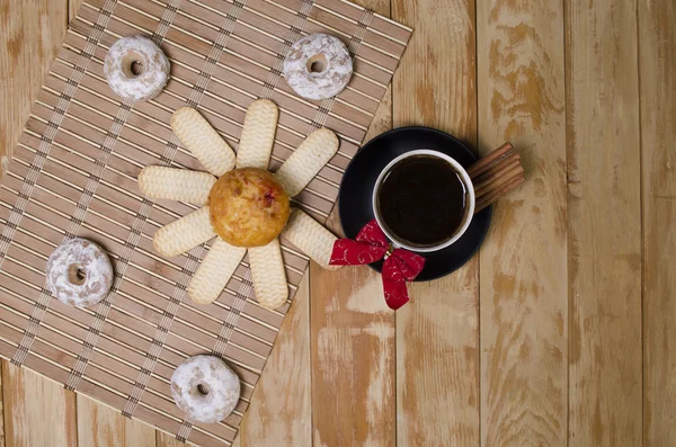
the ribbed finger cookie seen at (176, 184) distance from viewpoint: 91 cm
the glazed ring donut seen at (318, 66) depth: 92 cm
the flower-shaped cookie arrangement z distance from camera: 86 cm
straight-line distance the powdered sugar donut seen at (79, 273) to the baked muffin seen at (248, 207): 19 cm
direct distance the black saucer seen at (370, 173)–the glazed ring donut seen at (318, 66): 12 cm
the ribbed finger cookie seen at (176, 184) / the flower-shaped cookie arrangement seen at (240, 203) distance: 8 cm
